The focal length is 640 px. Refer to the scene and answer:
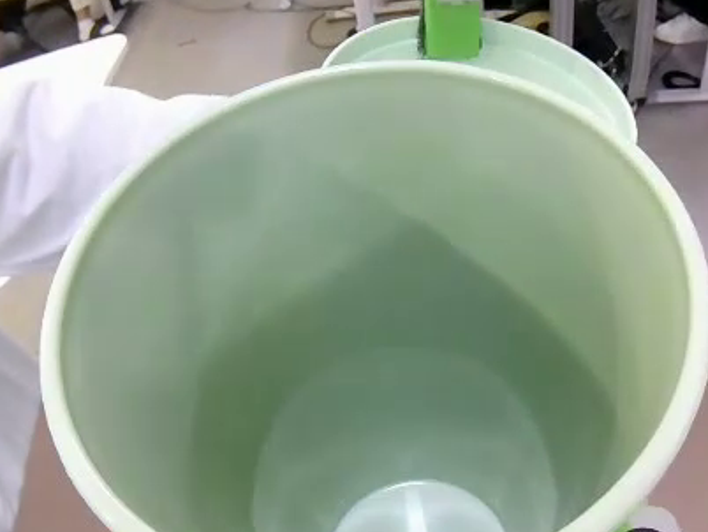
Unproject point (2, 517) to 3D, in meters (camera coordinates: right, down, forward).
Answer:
(-0.303, 0.217, 0.465)

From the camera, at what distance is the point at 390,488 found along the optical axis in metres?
0.18

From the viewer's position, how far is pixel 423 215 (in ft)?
0.44

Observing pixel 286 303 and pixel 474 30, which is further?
pixel 474 30

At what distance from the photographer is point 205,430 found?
13.1 cm

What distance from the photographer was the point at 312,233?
0.448 ft

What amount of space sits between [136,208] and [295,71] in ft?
8.31

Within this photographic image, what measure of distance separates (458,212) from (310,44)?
2.67m

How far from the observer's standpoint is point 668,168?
72.24 inches

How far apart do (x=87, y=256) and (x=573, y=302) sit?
0.09m

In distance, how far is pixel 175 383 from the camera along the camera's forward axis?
0.12 metres

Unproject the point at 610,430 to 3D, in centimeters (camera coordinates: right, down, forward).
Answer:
(4.9, 3.1, 11.2)

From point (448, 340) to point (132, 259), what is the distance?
0.08 metres

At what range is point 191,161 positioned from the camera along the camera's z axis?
116 millimetres

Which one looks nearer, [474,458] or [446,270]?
[446,270]

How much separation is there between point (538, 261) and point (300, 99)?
2.25 inches

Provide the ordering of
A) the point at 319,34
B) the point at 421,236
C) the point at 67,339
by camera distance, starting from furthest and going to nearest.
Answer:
1. the point at 319,34
2. the point at 421,236
3. the point at 67,339

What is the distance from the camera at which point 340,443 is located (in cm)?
17.0

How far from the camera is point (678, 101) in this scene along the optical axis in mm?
2032

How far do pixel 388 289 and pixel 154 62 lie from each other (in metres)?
2.98

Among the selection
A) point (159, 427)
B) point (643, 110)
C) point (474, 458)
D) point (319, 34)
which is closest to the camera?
point (159, 427)

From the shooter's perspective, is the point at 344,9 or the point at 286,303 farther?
the point at 344,9

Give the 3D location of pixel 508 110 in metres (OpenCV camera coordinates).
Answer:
(0.028, -0.028, 0.112)
